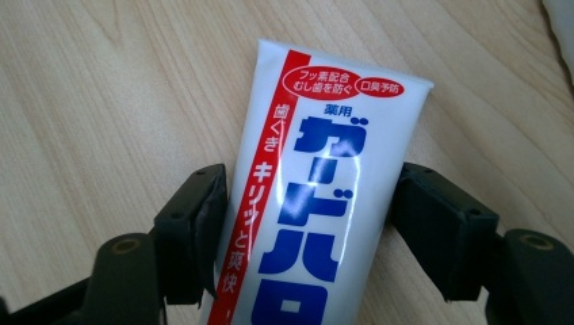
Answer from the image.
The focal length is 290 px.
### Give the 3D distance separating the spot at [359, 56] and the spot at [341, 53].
About 0.7 cm.

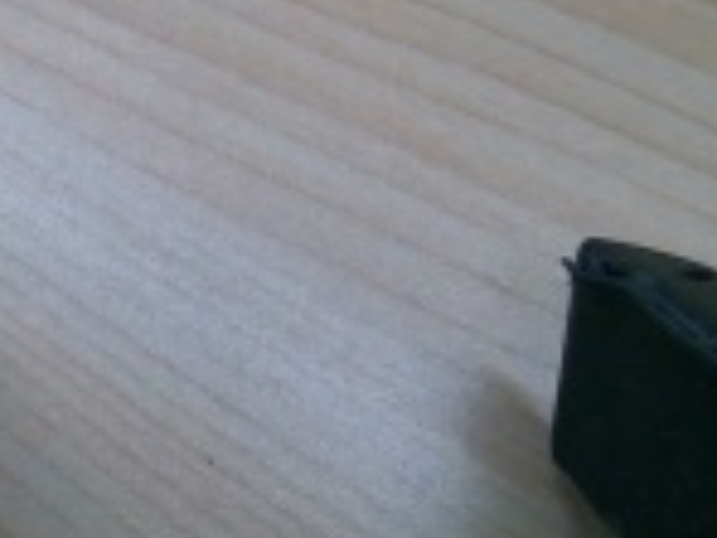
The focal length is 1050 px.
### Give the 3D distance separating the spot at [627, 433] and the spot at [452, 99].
About 5.7 cm.

